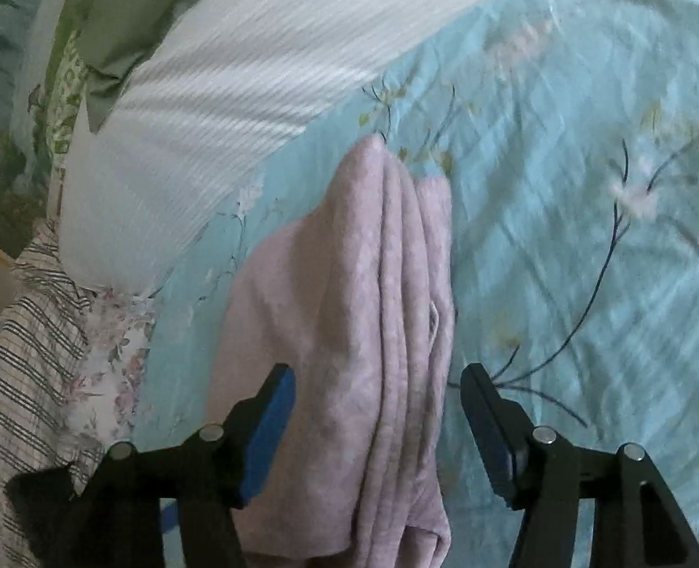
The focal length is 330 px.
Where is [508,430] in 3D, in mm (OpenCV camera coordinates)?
(41, 39, 74)

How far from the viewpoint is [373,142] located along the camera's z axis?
159 mm

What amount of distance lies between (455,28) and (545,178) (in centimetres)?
29.1

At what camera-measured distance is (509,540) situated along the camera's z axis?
0.090 metres

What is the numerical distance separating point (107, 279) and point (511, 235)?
0.913 meters

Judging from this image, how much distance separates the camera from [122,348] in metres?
0.666

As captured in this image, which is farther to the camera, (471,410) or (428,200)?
(428,200)

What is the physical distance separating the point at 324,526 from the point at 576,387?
0.362ft

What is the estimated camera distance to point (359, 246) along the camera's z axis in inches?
5.27

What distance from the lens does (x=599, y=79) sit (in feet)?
0.472

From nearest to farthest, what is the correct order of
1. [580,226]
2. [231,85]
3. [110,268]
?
1. [580,226]
2. [231,85]
3. [110,268]

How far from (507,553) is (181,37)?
604 mm

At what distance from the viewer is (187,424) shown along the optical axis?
374 millimetres

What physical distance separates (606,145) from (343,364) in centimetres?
18.1

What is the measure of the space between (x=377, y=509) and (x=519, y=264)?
0.131 meters

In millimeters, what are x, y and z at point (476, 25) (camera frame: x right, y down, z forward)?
(139, -302, 278)

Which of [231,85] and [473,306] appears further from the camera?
[231,85]

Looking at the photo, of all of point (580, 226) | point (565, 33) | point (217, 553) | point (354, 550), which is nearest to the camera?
point (217, 553)

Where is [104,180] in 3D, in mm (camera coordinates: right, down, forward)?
(-468, -195, 479)

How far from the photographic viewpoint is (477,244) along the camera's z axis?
0.575ft

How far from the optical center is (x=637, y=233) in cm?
10.7

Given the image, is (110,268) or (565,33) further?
(110,268)

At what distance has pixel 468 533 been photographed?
0.336 feet
